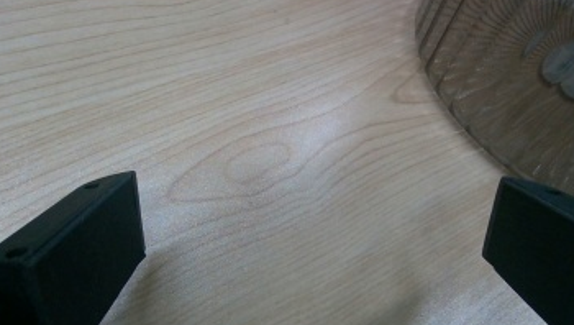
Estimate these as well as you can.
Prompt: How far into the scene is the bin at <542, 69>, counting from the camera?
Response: 11.5 centimeters

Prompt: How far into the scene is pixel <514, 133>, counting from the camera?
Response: 13.2 centimeters

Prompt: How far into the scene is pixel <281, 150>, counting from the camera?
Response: 12.7 centimeters

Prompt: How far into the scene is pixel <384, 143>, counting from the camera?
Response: 13.6 centimeters

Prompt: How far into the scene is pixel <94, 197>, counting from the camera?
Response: 7.1 centimeters

